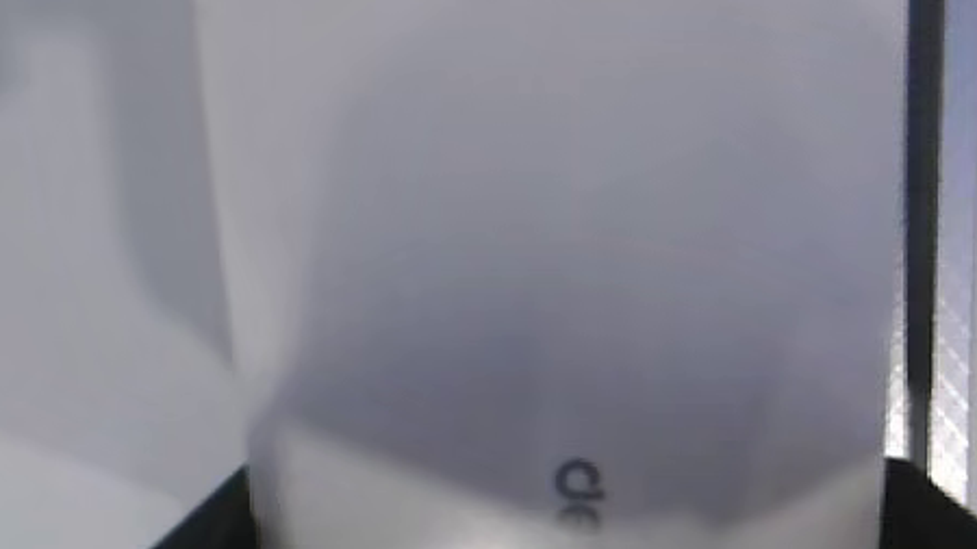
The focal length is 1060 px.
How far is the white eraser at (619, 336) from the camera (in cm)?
9.6
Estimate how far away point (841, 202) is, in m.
0.095
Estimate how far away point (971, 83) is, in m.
0.127
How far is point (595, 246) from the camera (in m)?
0.094
